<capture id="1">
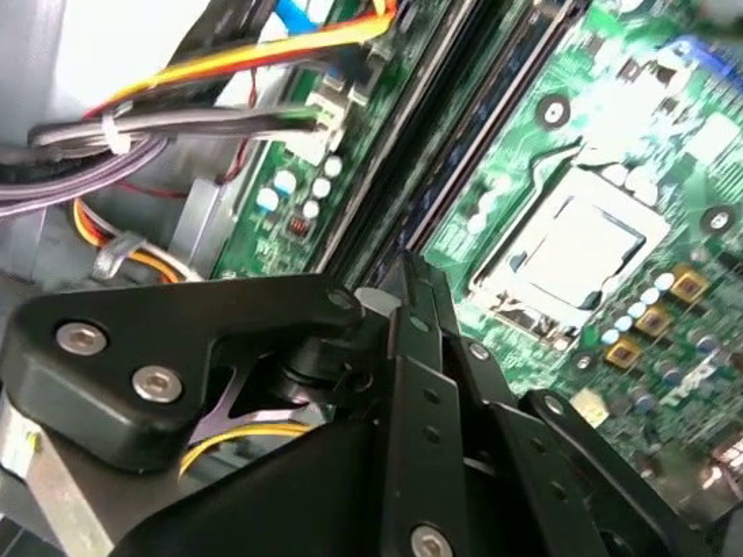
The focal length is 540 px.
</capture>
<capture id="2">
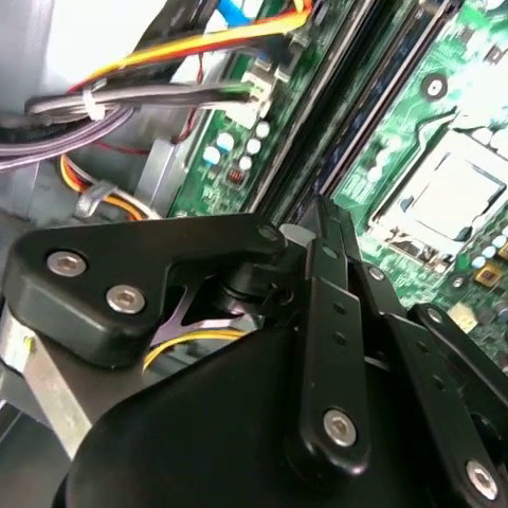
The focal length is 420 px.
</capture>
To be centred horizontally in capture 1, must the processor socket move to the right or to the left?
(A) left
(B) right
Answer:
(A) left
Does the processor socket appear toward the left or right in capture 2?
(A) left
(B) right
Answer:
(B) right
